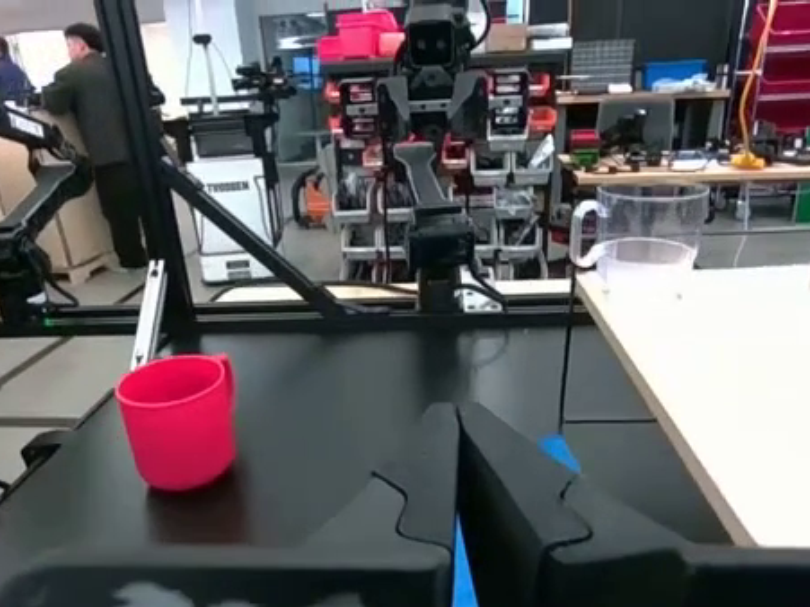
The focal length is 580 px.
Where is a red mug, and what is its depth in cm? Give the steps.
Pixel: (191, 431)
Endpoints: (167, 357), (199, 485)
Apparent size = √((199 − 167)² + (485 − 357)²) = 132 px
Actual size ≈ 11.2 cm
Distance = focal length × actual size / apparent size = 580 × 11.2 / 132 = 49.2 cm
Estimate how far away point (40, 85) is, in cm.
377.2
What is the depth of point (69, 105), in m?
3.608
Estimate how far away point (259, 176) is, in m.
3.496
